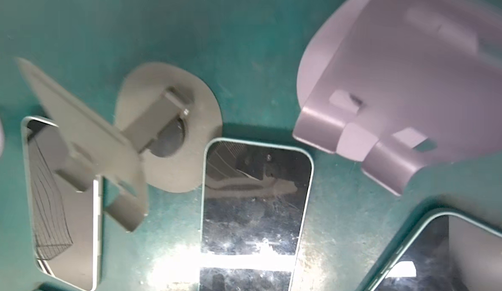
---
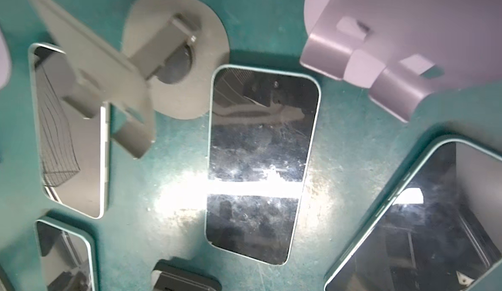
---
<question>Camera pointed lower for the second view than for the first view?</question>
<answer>Yes</answer>
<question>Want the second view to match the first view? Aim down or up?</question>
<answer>Up</answer>
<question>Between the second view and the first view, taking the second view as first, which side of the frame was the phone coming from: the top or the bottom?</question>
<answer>The top</answer>
